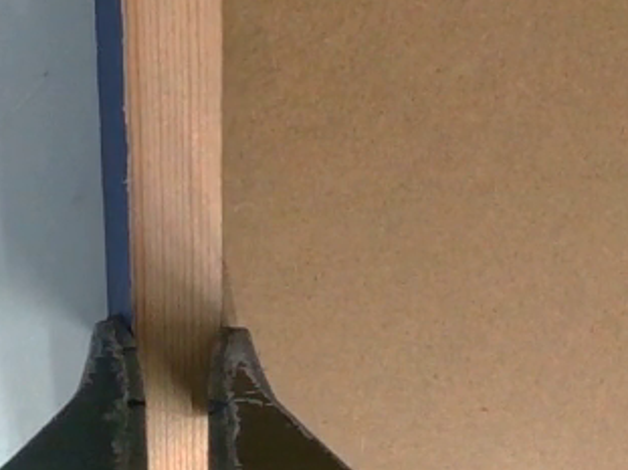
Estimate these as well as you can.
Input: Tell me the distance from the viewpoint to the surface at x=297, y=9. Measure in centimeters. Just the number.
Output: 14.3
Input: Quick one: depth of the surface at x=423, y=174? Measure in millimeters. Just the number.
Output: 163
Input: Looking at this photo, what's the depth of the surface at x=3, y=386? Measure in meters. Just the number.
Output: 0.148
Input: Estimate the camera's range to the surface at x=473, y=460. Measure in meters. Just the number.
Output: 0.191
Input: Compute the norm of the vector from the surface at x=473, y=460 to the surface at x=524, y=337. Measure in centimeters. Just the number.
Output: 3.0
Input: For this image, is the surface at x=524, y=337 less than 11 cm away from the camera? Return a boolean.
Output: False
